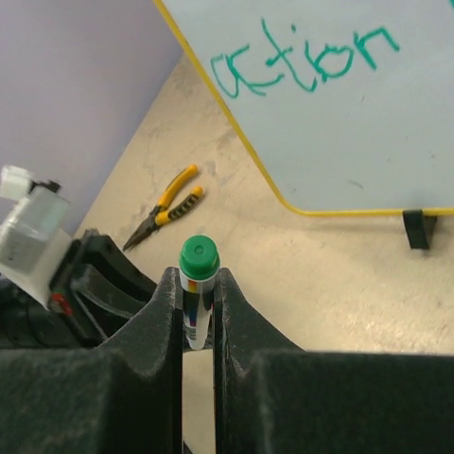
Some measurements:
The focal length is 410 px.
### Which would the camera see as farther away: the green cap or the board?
the board

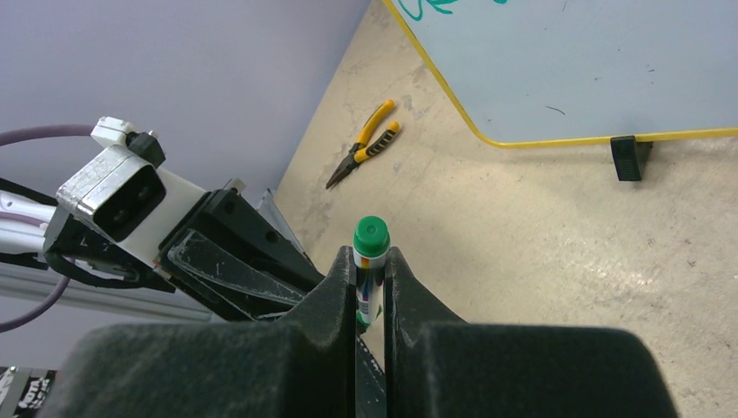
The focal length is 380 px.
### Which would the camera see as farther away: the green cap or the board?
the board

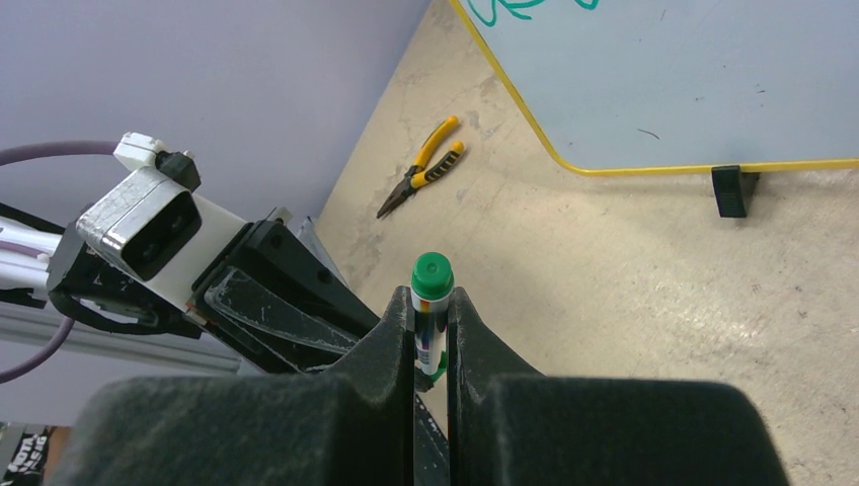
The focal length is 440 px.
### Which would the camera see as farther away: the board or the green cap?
the board

